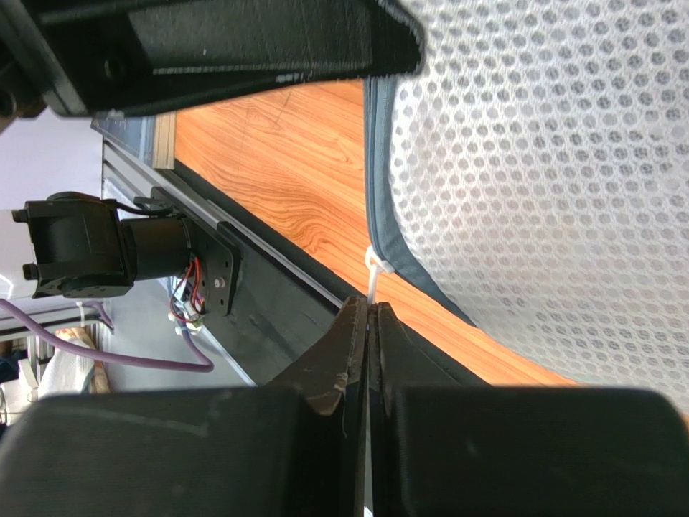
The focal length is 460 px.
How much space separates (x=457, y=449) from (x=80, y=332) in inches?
38.27

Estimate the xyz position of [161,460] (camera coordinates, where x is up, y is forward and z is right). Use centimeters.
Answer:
(-1.4, 3.2, -1.2)

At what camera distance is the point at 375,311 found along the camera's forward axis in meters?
0.13

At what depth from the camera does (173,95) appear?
0.366ft

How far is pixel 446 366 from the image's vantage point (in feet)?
0.90

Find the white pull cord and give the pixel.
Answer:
(372, 282)

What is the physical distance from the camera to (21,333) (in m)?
0.71

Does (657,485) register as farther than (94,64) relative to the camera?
No

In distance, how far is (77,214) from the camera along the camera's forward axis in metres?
0.41

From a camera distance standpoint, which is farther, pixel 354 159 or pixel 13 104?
pixel 354 159

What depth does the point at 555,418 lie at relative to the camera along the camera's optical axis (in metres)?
0.03

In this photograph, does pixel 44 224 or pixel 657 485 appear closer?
pixel 657 485

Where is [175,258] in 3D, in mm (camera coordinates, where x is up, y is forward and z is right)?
(0, 474, -169)

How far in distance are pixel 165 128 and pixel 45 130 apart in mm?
261

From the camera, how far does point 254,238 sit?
0.42 meters

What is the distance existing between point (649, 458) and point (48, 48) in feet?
0.40

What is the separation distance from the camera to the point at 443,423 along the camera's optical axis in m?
0.03

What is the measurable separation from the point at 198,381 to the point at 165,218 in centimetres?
18.9
